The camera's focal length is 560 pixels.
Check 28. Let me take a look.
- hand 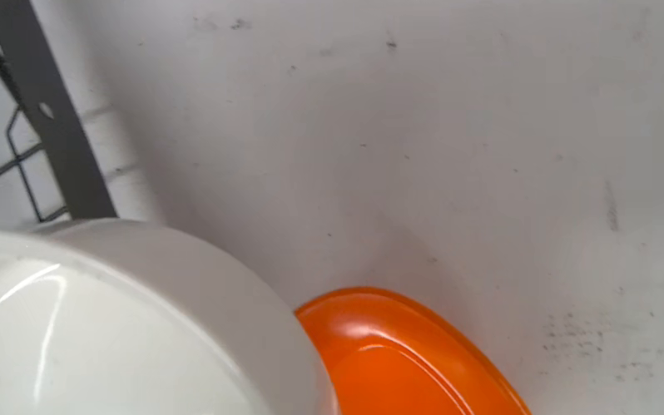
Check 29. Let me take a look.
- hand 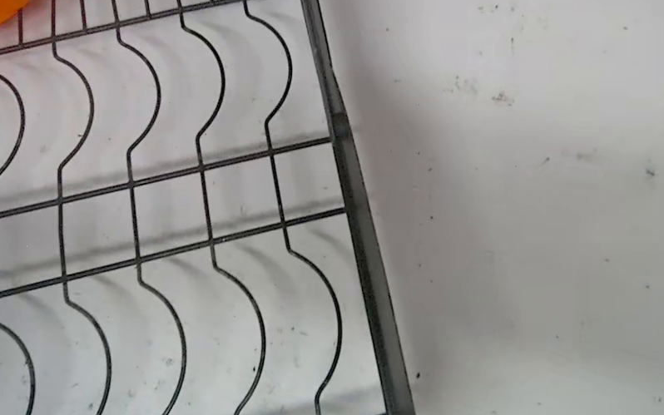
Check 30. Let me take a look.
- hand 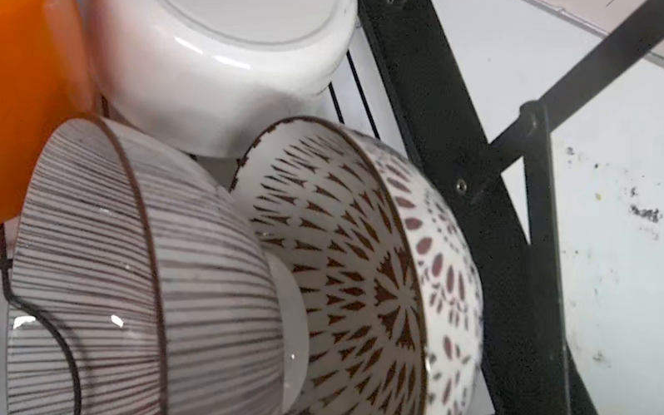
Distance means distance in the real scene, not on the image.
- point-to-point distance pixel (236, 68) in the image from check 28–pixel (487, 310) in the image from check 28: 17.4cm
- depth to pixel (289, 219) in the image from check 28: 28.0cm
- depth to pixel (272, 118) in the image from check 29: 29.6cm
